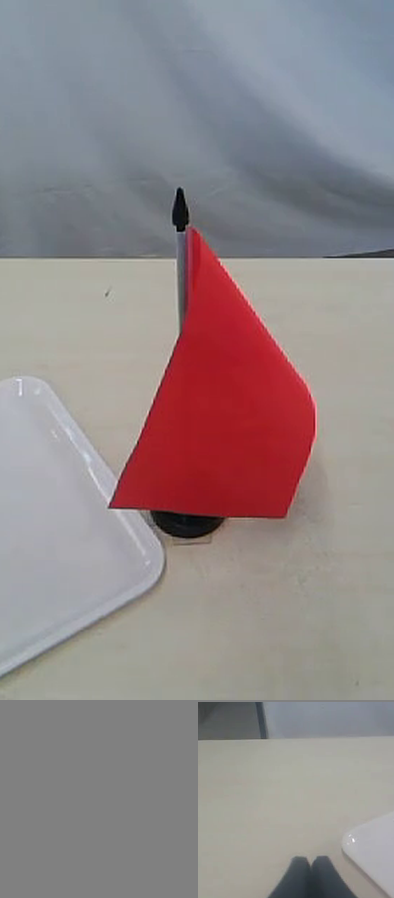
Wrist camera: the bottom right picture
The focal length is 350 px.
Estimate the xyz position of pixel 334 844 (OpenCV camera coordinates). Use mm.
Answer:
(45, 53, 408)

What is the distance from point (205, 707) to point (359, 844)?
8.607ft

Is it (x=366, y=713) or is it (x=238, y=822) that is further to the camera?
(x=366, y=713)

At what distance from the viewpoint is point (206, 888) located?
0.371 m

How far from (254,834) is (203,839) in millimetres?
63

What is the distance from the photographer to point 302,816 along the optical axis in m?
0.460

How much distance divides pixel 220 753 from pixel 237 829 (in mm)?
240

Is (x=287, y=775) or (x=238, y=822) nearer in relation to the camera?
(x=238, y=822)

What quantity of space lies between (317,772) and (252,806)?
0.412 ft

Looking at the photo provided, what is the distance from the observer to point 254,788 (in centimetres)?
53.0

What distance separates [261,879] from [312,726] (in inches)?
20.65

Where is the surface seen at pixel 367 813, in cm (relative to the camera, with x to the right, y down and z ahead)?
(9.5, 1.8, 45.5)

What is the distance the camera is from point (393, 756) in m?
0.584

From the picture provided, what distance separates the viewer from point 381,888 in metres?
0.347

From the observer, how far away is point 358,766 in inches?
22.16

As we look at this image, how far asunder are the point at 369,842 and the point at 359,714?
18.47 inches

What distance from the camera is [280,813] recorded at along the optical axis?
472mm

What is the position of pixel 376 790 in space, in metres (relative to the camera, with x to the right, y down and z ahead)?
(0.117, -0.014, 0.501)

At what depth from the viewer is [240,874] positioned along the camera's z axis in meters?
0.382

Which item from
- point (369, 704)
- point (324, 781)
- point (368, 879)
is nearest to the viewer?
point (368, 879)

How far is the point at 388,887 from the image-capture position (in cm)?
34.5

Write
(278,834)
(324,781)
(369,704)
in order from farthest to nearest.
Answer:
1. (369,704)
2. (324,781)
3. (278,834)
